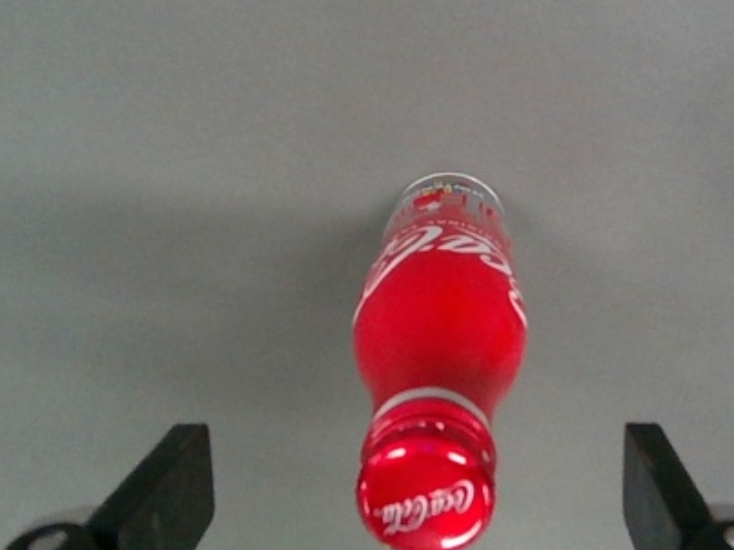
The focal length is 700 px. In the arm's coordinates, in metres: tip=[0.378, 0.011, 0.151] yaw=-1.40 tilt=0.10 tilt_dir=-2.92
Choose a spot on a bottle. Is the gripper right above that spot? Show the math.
Bottle: pixel (438, 387)
Where the gripper would land: (410, 436)
Gap right in the image ~ 0.006 m
Gap up in the image ~ 0.004 m
Image right, in the arm's axes = (cos(yaw), sin(yaw)) = (cos(-1.40), sin(-1.40)) = (0.170, -0.985)
Image up, in the arm's axes = (-sin(yaw), cos(yaw)) = (0.985, 0.170)
Move = gap right * image right + gap up * image up = 0.006 * (0.170, -0.985) + 0.004 * (0.985, 0.170) = (0.005, -0.005) m
Goal = tip + move = (0.378, 0.011) + (0.005, -0.005) = (0.383, 0.006) m
Length of the move = sqrt(0.005**2 + (-0.005)**2) = 0.007 m
Lined up (within 0.02 m)? 0.007 < 0.02, so yes
